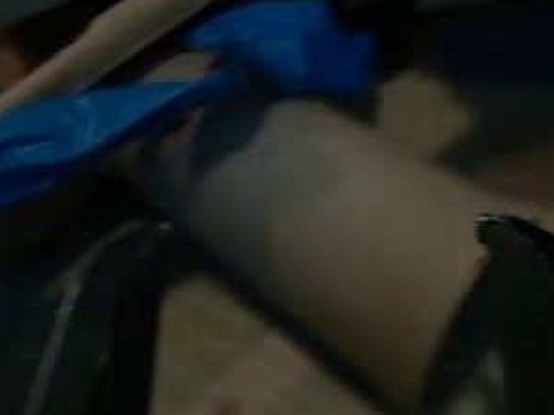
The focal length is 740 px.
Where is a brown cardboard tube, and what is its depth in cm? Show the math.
Position in the image: (335, 225)
Edges: (264, 296), (389, 144)
Size in the image = sqrt((389 - 264)^2 + (296 - 144)^2) = 197 px
Actual size: about 3.6 cm
Depth = focal length * actual size / size in the image = 740 * 3.6 / 197 = 13.5 cm
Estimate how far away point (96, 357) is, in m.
0.07
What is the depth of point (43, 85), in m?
0.14
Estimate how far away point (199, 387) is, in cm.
13.4
